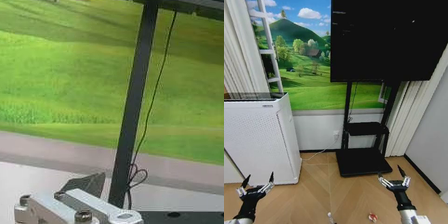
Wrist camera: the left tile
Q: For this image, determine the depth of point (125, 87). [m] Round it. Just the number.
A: 1.09
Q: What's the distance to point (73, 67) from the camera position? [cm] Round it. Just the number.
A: 111
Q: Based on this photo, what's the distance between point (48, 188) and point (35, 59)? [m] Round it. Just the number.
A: 0.38
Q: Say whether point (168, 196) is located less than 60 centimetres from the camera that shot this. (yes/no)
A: No
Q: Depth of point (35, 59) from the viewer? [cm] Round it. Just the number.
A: 112
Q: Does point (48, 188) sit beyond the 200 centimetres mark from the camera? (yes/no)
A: No
